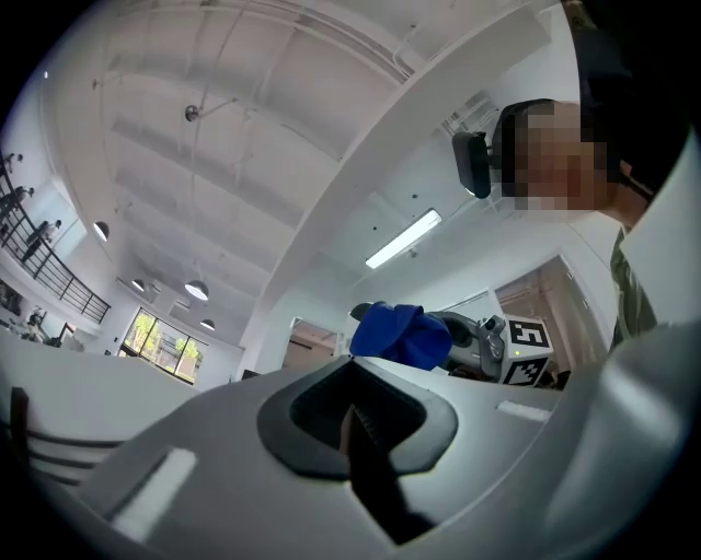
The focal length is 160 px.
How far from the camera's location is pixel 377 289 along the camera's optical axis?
3575 mm

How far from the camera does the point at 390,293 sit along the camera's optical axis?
3.199 m

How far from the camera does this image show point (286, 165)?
2.053 m

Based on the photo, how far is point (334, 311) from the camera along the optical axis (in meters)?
3.366

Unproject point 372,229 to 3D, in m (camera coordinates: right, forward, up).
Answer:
(0.382, 2.837, 0.883)

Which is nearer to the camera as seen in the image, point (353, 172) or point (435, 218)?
point (353, 172)

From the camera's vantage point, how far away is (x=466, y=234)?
235.5 centimetres

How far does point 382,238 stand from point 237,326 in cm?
534.5

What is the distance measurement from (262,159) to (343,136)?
124.5 centimetres

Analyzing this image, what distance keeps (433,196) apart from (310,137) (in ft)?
6.312

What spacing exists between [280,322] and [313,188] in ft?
7.509

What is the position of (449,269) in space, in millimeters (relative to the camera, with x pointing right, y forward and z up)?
(1548, 2382, 147)

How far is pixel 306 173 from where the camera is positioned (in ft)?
7.031

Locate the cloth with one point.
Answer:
[400, 335]

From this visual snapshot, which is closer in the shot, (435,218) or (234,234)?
(435,218)

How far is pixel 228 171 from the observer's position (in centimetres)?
207.5

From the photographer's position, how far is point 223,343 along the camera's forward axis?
15.587 ft

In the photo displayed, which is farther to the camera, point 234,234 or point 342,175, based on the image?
point 234,234
